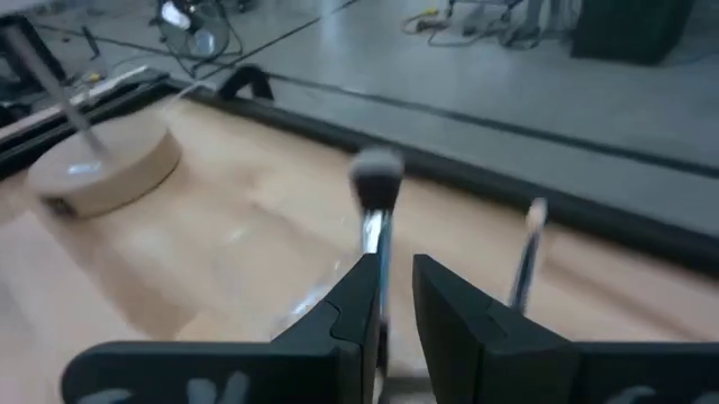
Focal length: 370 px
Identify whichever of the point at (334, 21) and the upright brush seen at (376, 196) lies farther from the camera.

The point at (334, 21)

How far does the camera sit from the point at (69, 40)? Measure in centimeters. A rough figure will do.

374 centimetres

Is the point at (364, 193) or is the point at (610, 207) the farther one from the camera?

The point at (610, 207)

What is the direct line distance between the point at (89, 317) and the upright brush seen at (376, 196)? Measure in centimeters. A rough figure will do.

25 centimetres

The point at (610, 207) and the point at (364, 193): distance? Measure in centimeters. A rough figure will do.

19 centimetres

